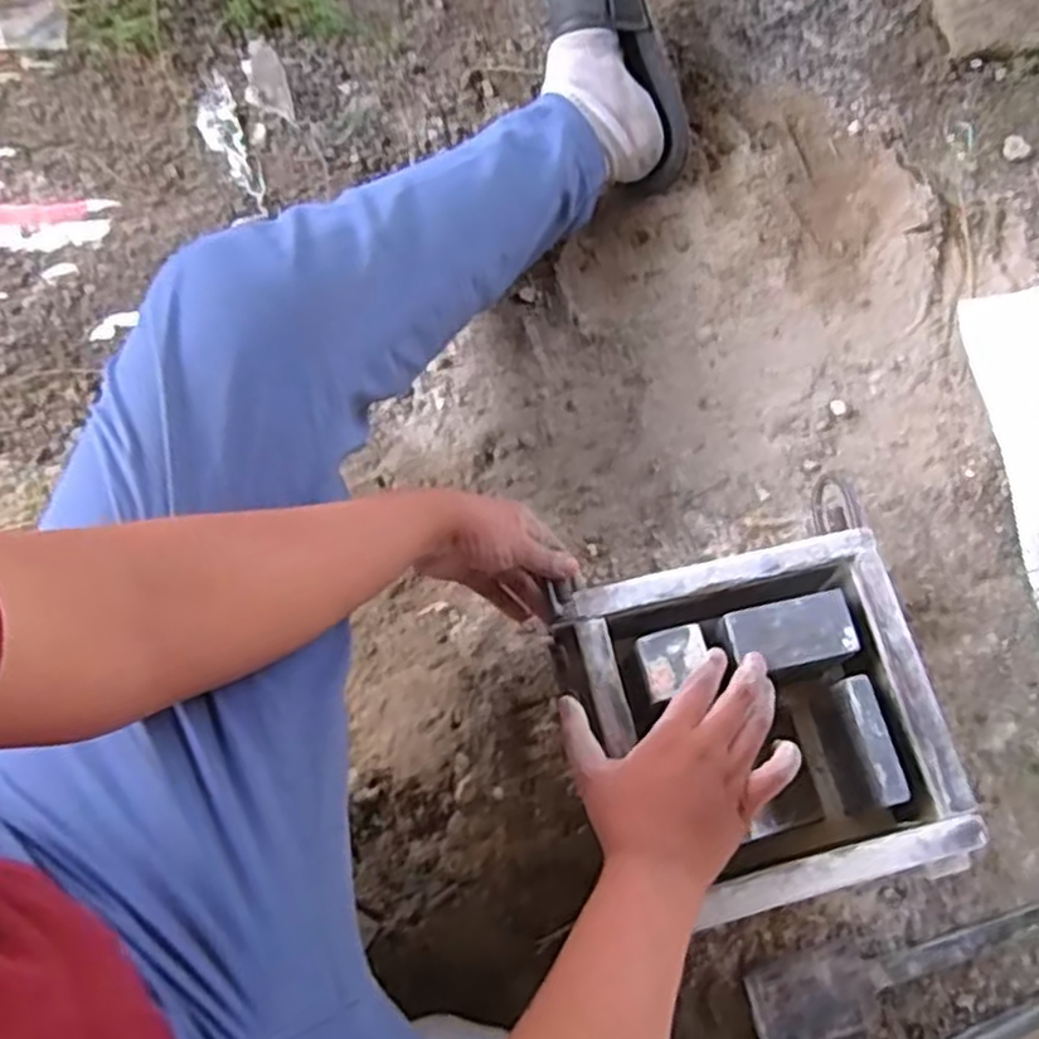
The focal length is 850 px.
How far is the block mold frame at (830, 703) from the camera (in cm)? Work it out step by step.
Endpoints: (818, 482), (973, 859)
True size ~ 31.1 cm
Apparent size = sqrt((973 - 818)**2 + (859 - 482)**2) = 408 px
Depth = focal length * true size / apparent size = 850 * 31.1 / 408 = 64.8 cm
